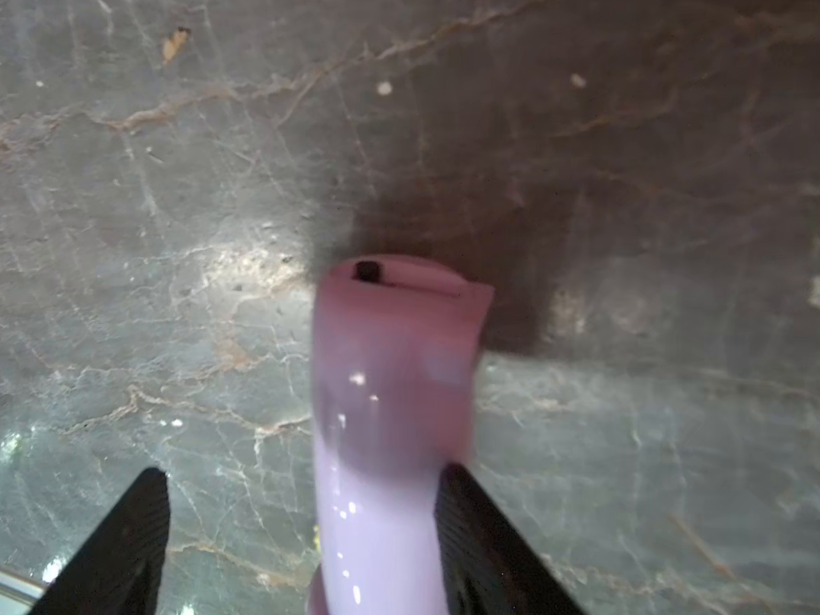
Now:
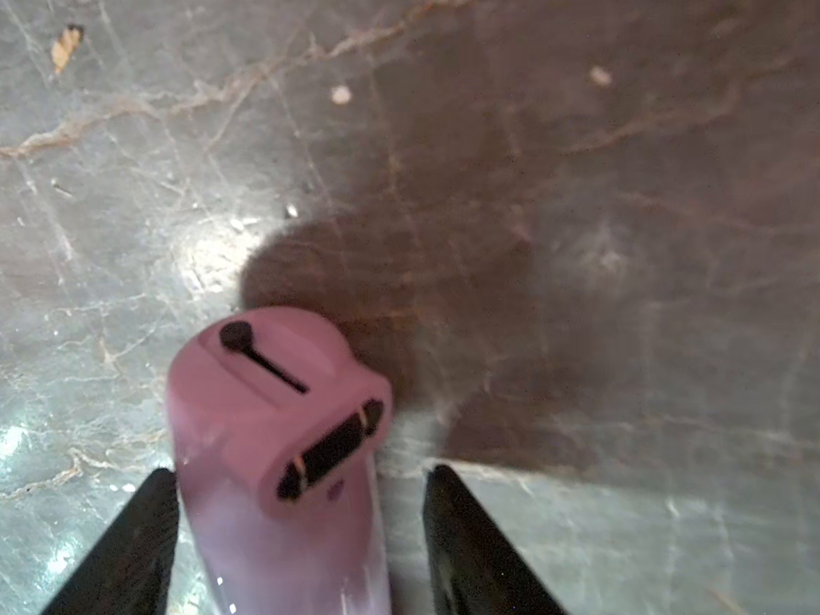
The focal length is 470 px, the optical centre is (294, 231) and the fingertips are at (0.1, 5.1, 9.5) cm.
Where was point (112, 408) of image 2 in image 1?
[171, 347]
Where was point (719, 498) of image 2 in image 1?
[673, 428]
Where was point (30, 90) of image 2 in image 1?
[140, 76]
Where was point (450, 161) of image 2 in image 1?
[464, 141]
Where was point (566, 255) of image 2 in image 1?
[551, 218]
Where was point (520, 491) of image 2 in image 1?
[512, 423]
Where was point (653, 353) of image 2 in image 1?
[619, 301]
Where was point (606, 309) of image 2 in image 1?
[582, 264]
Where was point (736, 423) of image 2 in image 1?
[684, 361]
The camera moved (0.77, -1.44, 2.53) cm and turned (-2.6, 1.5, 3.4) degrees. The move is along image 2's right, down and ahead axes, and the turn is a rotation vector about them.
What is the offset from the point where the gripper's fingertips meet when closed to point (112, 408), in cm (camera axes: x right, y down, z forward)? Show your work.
Match in image 1: (171, 347)
Lens distortion: small
Without the rotation = (171, 347) rotated by (2.6, -1.5, -3.4) degrees = (166, 333)
Parallax in y = 333 − 408 = -75 px
Pixels from centre = 333 − 231 = 102 px
Depth = (focal length × move down − pixels from centre × move ahead) ÷ parallax = (470 × (-1.44) − 102 × 2.53) ÷ (-75) = (-676.8 − 258.06) ÷ (-75) = -934.86 ÷ (-75) = 12.5 cm
Right of the camera ≈ -4.9 cm
Down from the camera ≈ 4.4 cm
Offset = (right, down, depth) − fingertips = (-4.9, 4.4, 12.5) − (0.1, 5.1, 9.5) = (-5.0, -0.7, 3.0) cm
Between the fingers? no
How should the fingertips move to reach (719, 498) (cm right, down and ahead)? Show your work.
Match in image 1: (673, 428)
Lens distortion: small
Without the rotation = (673, 428) rotated by (2.6, -1.5, -3.4) degrees = (657, 378)
Parallax in y = 378 − 498 = -120 px
Pixels from centre = 378 − 231 = 147 px
Depth = (focal length × move down − pixels from centre × move ahead) ÷ parallax = (470 × (-1.44) − 147 × 2.53) ÷ (-120) = (-676.8 − 371.91) ÷ (-120) = -1048.71 ÷ (-120) = 8.7 cm
Right of the camera ≈ 7.9 cm
Down from the camera ≈ 4.7 cm
Offset = (right, down, depth) − fingertips = (7.9, 4.7, 8.7) − (0.1, 5.1, 9.5) = (7.8, -0.4, -0.8) cm
Between the fingers? no
